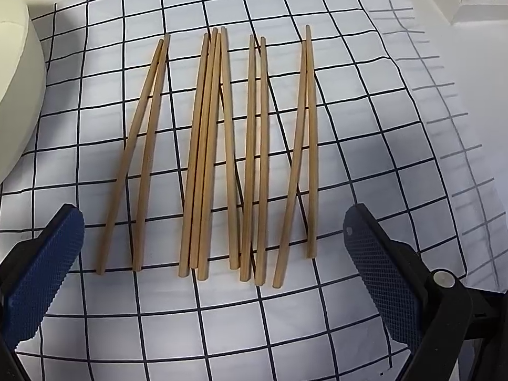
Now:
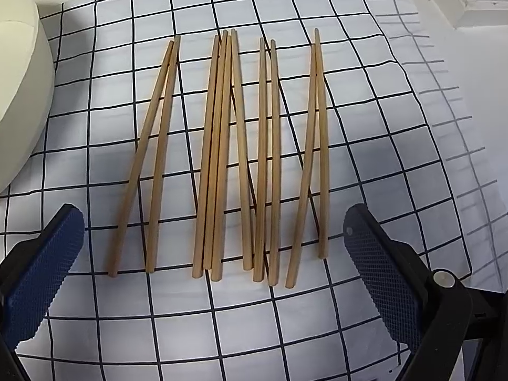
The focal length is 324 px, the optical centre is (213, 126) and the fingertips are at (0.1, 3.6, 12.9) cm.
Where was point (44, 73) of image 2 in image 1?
[35, 73]
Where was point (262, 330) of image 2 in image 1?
[250, 330]
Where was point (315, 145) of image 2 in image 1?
[304, 143]
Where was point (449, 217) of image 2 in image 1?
[444, 216]
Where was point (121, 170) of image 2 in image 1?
[109, 168]
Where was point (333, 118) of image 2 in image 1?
[323, 115]
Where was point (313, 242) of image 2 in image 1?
[302, 241]
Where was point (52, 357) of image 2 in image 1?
[42, 354]
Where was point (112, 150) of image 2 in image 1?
[101, 148]
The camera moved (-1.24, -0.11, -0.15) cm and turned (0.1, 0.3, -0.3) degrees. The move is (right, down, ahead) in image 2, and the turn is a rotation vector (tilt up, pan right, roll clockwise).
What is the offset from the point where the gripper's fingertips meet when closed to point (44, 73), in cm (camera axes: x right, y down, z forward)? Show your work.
In image 1: (35, 73)
Lens distortion: too large to triangulate
Depth ≈ 27.6 cm
Right of the camera ≈ -16.1 cm
Down from the camera ≈ -5.0 cm
Offset = (right, down, depth) - fingertips = (-16.1, -5.0, 27.6) - (0.1, 3.6, 12.9) = (-16.2, -8.6, 14.7) cm
Between the fingers? no
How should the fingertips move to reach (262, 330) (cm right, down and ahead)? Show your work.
In image 1: (250, 330)
Lens distortion: too large to triangulate
Depth ≈ 20.8 cm
Right of the camera ≈ 3.7 cm
Down from the camera ≈ 15.4 cm
Offset = (right, down, depth) - fingertips = (3.7, 15.4, 20.8) - (0.1, 3.6, 12.9) = (3.6, 11.8, 7.9) cm
Between the fingers? no
